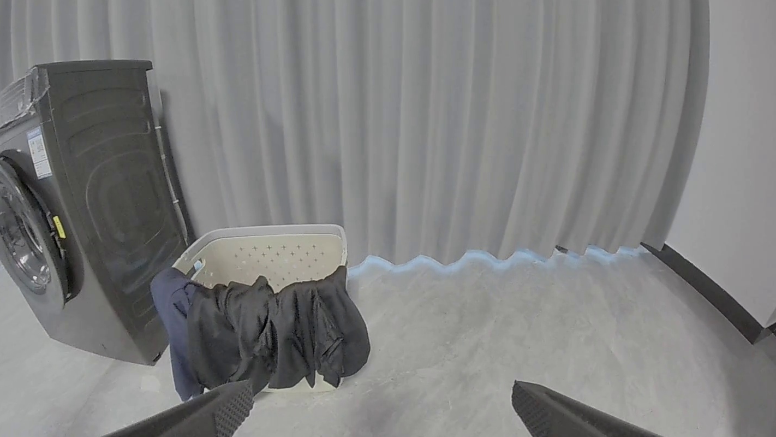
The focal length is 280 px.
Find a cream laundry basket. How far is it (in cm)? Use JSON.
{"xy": [285, 255], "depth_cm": 73.4}
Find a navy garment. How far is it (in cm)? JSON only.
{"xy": [172, 290], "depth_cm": 45.8}
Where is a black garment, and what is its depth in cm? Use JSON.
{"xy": [256, 334], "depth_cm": 48.1}
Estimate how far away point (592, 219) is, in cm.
106.0
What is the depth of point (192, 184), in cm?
95.5
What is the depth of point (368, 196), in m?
1.020
